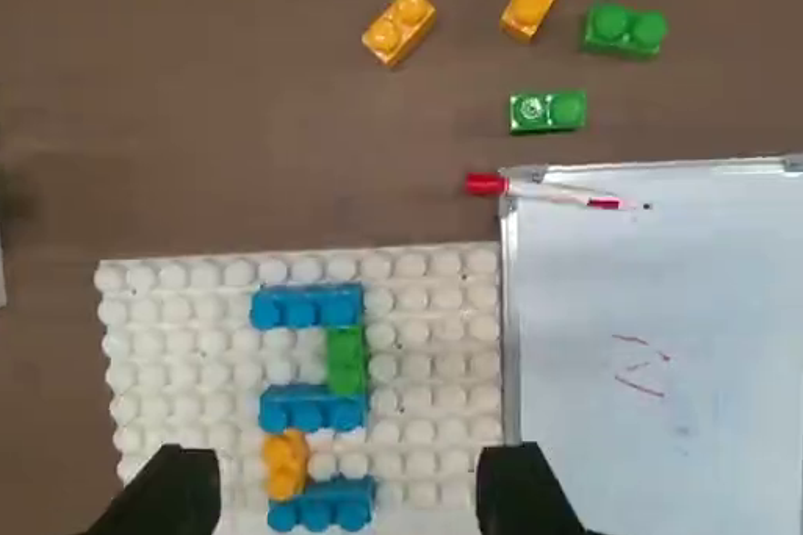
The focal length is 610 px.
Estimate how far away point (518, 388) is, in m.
0.563
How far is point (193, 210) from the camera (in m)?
0.589
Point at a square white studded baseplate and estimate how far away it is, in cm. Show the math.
Pixel: (190, 365)
Edges: (111, 409), (500, 391)
Size in the image = √((500 − 111)² + (409 − 391)²) = 389 px
Real size ≈ 37.2 cm
Distance = focal length × real size / size in the image = 610 × 37.2 / 389 = 58.3 cm
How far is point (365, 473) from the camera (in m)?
0.574
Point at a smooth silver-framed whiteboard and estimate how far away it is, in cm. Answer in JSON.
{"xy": [666, 330], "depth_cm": 55.1}
